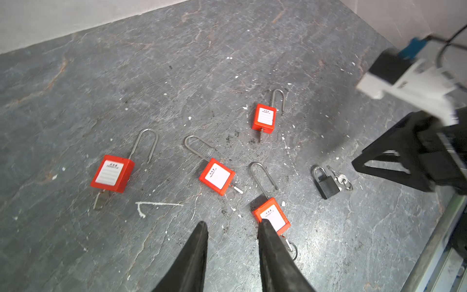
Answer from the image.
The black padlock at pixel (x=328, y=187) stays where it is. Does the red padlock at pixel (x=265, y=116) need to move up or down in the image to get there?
Down.
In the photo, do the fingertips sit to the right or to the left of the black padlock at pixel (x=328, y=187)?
Left.
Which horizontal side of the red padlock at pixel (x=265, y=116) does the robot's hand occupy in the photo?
Left.
